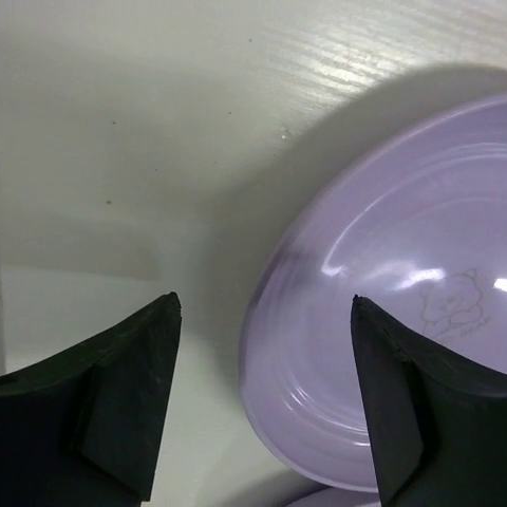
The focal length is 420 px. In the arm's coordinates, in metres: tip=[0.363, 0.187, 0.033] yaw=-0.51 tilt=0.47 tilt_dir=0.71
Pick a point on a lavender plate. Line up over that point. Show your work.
Lavender plate: at (473, 226)
Going straight down, the gripper lands at: (267, 304)
Error right in the image ≈ 0.087 m
Error up in the image ≈ 0.018 m
Image right, in the arm's axes = (cos(yaw), sin(yaw)) = (cos(-0.51), sin(-0.51)) = (0.873, -0.488)
Image up, in the arm's axes = (-sin(yaw), cos(yaw)) = (0.488, 0.873)
Move = error right × image right + error up × image up = 0.087 × (0.873, -0.488) + 0.018 × (0.488, 0.873) = (0.085, -0.027) m
Goal = tip + move = (0.363, 0.187) + (0.085, -0.027) = (0.448, 0.160) m
Length of the move = √(0.085² + (-0.027)²) = 0.089 m
Lined up before the move (within 0.02 m)? 0.089 ≥ 0.02, so no
